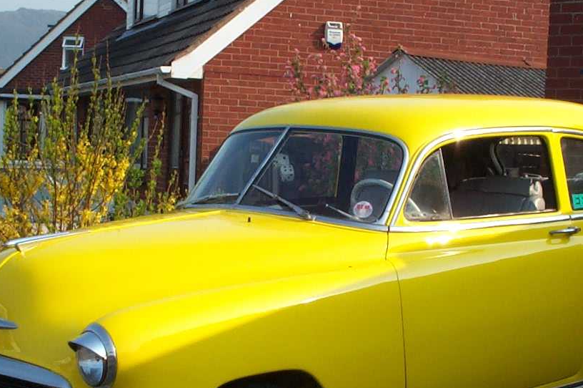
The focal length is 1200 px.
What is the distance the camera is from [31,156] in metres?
9.04

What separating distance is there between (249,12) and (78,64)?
8375 mm

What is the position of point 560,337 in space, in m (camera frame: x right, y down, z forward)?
(1.34, 0.71, 5.92)

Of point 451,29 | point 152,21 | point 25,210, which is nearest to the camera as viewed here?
point 25,210

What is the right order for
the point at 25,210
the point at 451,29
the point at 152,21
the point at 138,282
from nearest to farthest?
1. the point at 138,282
2. the point at 25,210
3. the point at 451,29
4. the point at 152,21

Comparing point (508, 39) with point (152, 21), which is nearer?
point (508, 39)

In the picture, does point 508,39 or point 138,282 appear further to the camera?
point 508,39

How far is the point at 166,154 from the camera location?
20.6m

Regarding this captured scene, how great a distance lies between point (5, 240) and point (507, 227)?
4390 mm

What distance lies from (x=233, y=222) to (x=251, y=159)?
1.88ft

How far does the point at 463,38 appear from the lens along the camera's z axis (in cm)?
1921

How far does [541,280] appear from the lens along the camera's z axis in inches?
230

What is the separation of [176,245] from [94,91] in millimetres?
4364

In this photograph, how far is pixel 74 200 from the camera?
899 cm

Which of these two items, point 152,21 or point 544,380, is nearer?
point 544,380

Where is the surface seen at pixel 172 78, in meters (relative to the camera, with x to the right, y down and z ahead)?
(-1.72, -1.67, 17.84)

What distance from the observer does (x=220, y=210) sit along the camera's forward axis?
5.98 metres

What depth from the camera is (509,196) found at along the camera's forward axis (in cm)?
610

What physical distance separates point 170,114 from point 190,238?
15205 mm

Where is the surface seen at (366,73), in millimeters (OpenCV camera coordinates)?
(1021, -1622, 16345)

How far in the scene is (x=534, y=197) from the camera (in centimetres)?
613

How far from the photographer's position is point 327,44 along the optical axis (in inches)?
725

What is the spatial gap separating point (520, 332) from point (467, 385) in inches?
16.7
